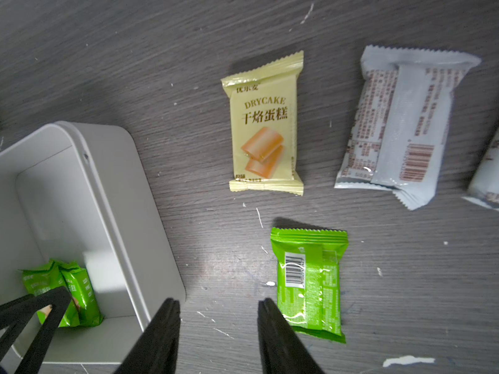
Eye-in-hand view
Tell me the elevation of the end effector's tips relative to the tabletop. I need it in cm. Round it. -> The tips are 9 centimetres up.
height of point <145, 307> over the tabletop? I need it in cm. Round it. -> Its height is 6 centimetres.
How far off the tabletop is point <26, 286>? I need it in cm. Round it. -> It's 4 centimetres up.
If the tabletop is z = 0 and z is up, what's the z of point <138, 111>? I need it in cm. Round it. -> Its height is 0 centimetres.
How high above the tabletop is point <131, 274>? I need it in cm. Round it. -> It's 6 centimetres up.
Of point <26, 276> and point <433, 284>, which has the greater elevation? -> It's point <26, 276>.
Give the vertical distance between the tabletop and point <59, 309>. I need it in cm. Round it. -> It's 7 centimetres up.
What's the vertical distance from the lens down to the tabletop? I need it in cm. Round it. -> The camera is at 17 centimetres.
